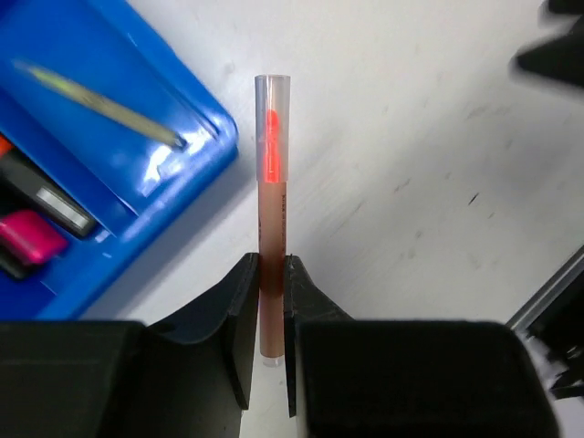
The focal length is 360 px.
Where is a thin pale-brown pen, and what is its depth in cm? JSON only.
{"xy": [272, 182], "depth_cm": 13.0}
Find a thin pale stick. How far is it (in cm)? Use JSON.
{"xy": [101, 104], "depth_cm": 24.8}
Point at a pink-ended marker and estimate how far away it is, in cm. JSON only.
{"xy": [32, 235], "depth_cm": 24.0}
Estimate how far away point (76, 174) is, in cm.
23.6
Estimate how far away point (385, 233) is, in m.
0.28
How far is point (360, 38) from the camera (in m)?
0.27
